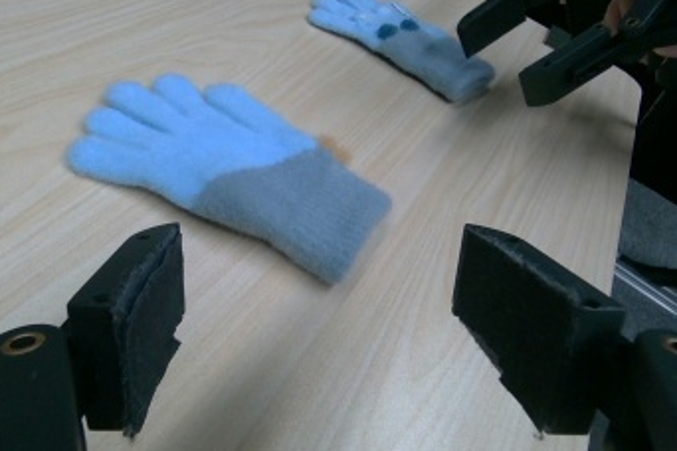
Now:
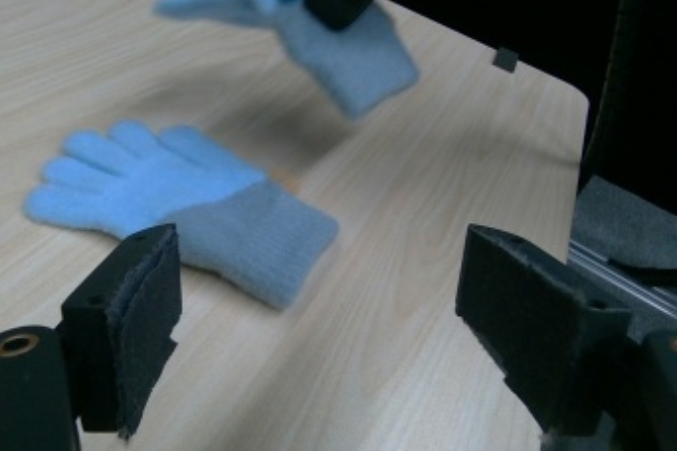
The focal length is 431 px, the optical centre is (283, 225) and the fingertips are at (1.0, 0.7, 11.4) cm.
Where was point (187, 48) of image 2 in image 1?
[231, 2]
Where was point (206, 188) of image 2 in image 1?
[256, 152]
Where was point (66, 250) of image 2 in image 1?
[110, 206]
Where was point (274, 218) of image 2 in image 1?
[326, 189]
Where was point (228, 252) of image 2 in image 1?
[281, 221]
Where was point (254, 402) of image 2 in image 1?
[304, 377]
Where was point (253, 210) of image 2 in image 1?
[304, 179]
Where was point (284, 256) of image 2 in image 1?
[338, 229]
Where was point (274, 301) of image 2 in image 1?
[325, 276]
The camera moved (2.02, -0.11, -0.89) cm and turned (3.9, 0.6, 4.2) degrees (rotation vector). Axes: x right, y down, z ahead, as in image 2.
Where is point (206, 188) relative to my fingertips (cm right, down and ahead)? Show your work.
In image 1: (256, 152)
Lens distortion: small
Corrected for the turn = (256, 152) rotated by (-3.9, -0.6, -4.2) degrees = (248, 184)
Disparity in x = 248 − 206 = 42 px
Pixels from centre = 248 − 283 = -35 px
Depth = (focal length × move right − pixels from centre × move ahead) ÷ disparity = (431 × 2.02 − (-35) × (-0.89)) ÷ 42 = (870.62 − 31.15) ÷ 42 = 839.47 ÷ 42 = 20.0 cm
Right of the camera = (x − centre x) × depth ÷ focal length = (206 − 283) × 20.0 ÷ 431 = -3.6 cm
Down from the camera = (y − centre y) × depth ÷ focal length = (188 − 225) × 20.0 ÷ 431 = -1.7 cm
Offset = (right, down, depth) − fingertips = (-3.6, -1.7, 20.0) − (1.0, 0.7, 11.4) = (-4.6, -2.4, 8.6) cm
Would the fingertips close on that exact spot? no
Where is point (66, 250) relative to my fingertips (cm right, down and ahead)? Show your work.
In image 1: (110, 206)
Lens distortion: small
Corrected for the turn = (110, 206) rotated by (-3.9, -0.6, -4.2) degrees = (105, 248)
Disparity in x = 105 − 66 = 39 px
Pixels from centre = 105 − 283 = -178 px
Depth = (focal length × move right − pixels from centre × move ahead) ÷ disparity = (431 × 2.02 − (-178) × (-0.89)) ÷ 39 = (870.62 − 158.42) ÷ 39 = 712.2 ÷ 39 = 18.3 cm
Right of the camera = (x − centre x) × depth ÷ focal length = (66 − 283) × 18.3 ÷ 431 = -9.2 cm
Down from the camera = (y − centre y) × depth ÷ focal length = (250 − 225) × 18.3 ÷ 431 = 1.1 cm
Offset = (right, down, depth) − fingertips = (-9.2, 1.1, 18.3) − (1.0, 0.7, 11.4) = (-10.2, 0.4, 6.9) cm
Would the fingertips close on that exact spot? no
